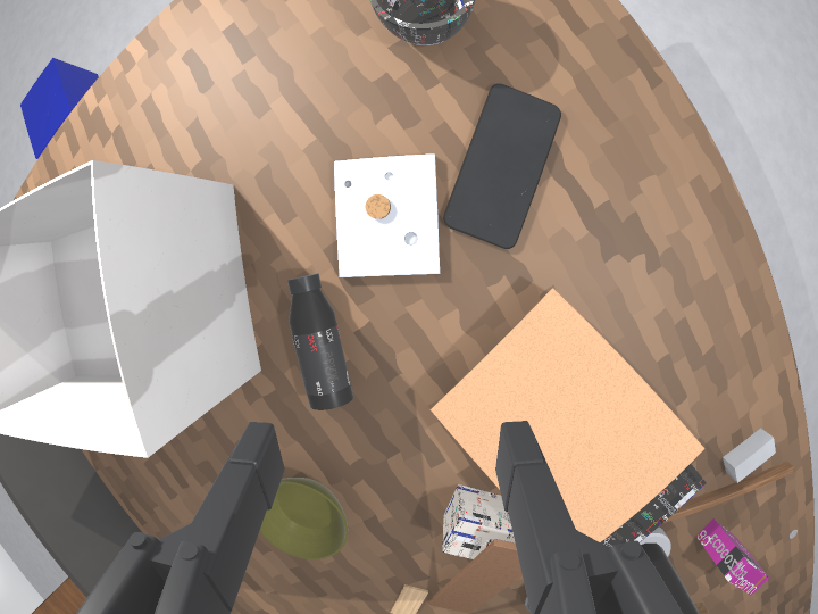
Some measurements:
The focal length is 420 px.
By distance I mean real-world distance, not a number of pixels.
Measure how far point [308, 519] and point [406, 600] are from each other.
178 mm.
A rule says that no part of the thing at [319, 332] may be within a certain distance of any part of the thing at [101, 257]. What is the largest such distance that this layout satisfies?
53 mm.
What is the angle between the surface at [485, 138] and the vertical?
90 deg.
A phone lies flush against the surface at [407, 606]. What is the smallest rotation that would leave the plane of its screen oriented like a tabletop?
0 deg.
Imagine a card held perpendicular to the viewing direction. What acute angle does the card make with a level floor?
11 deg.
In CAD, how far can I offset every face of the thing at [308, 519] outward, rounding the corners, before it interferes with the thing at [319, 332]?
89 mm.
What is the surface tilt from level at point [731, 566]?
90 deg.
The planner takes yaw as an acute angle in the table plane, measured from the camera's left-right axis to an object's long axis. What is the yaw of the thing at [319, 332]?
79 deg.
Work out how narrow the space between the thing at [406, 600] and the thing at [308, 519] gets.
117 mm.
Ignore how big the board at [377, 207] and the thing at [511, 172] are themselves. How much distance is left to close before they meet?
5 mm.
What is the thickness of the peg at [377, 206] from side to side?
22 mm.
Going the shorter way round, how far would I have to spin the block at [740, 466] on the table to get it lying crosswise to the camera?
31 deg.
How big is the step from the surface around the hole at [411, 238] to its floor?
5 mm.
